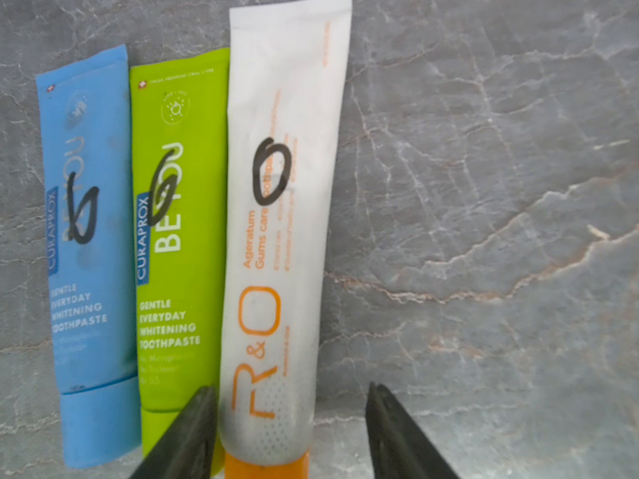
**Question:** Scanning the photo from the right edge inward, does the blue tube at x=81, y=91 show up earlier than the white toothpaste tube at x=291, y=38?
A) yes B) no
**Answer:** B

**Question:** In a left-right mirrored copy of the photo, which side of the lime-green tube at x=177, y=90 is the white toothpaste tube at x=291, y=38 on, right or left?
A) right B) left
**Answer:** B

**Question:** Would it be wrong to deny that the lime-green tube at x=177, y=90 is to the left of the blue tube at x=81, y=91, from the camera's perspective?
A) yes B) no
**Answer:** B

